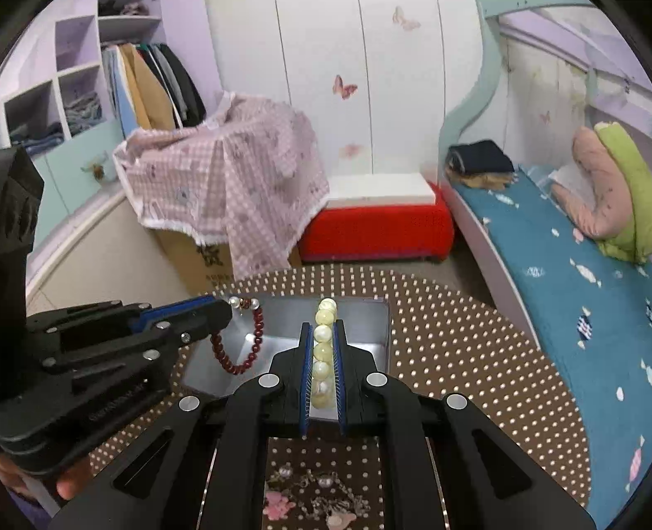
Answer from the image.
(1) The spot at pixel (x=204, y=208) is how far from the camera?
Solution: 65.9 cm
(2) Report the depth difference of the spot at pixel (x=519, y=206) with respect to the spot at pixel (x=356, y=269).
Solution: 57.8 cm
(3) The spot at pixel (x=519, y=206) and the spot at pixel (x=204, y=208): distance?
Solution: 125.1 cm
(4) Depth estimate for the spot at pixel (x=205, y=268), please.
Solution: 92.3 cm
